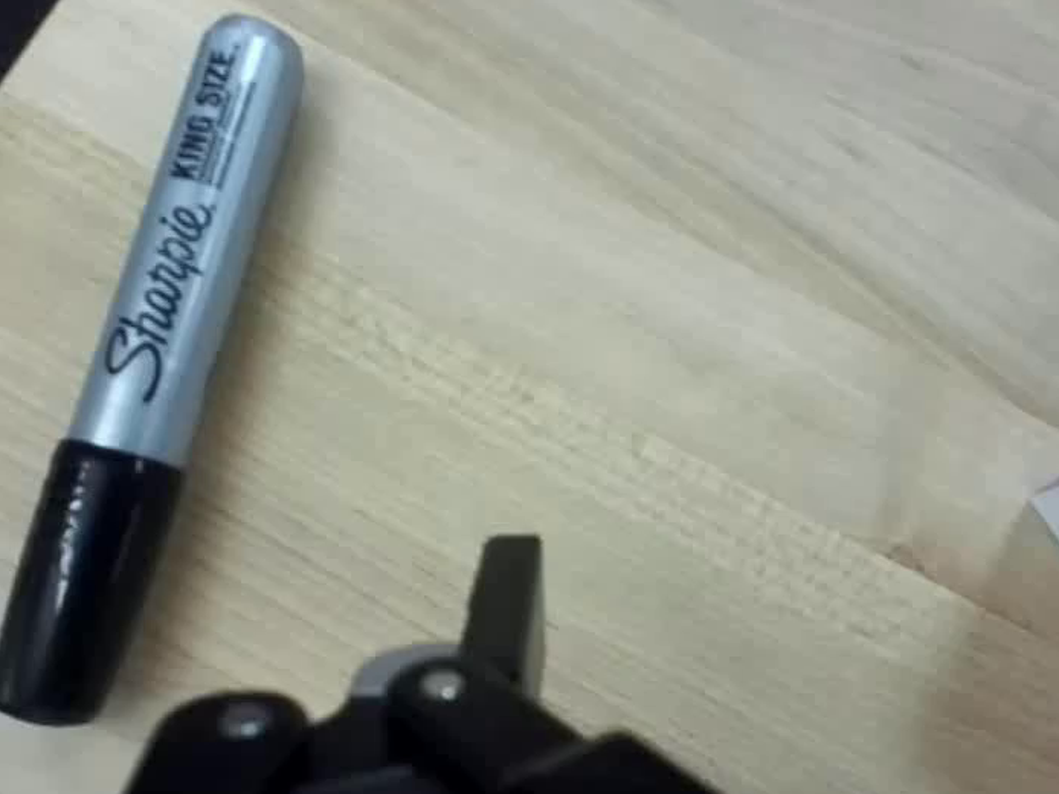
Prompt: Estimate the actual length of the silver-and-black marker at <106, 504>.
Response: Estimated 13.8 centimetres.

Prompt: What depth would a depth sensor at the camera report for the silver-and-black marker at <106, 504>?
Response: 20.1 centimetres.

